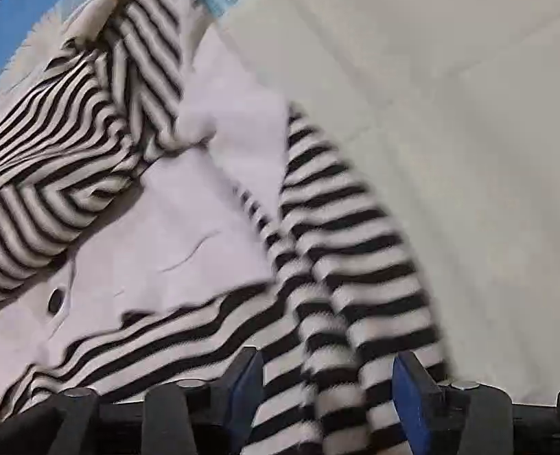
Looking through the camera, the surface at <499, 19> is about 27.8 cm away.
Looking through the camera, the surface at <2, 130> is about 40.6 cm away.
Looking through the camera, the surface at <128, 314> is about 29.9 cm away.
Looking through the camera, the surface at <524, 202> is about 22.6 cm away.
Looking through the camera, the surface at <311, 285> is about 24.1 cm away.
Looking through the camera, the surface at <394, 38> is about 30.5 cm away.
